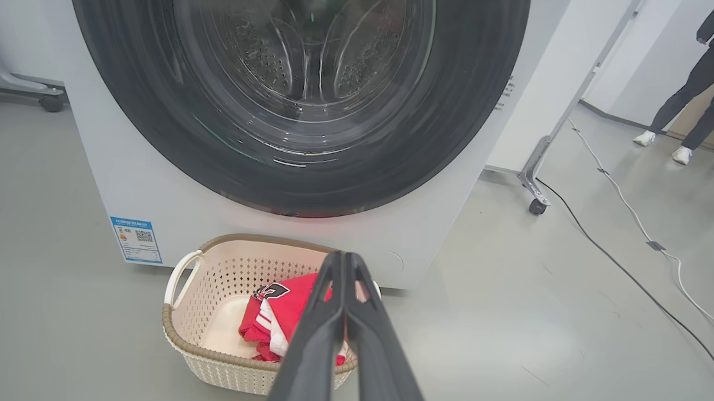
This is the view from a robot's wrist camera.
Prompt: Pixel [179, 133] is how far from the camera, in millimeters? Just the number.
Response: 399

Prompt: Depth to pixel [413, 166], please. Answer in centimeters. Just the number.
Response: 44.3

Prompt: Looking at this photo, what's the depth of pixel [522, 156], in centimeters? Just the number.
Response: 123.5

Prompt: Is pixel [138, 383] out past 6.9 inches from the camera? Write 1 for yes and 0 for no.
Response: 1

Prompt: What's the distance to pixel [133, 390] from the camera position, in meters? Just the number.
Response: 0.381

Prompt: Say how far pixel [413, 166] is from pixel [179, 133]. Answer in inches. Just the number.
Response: 12.3

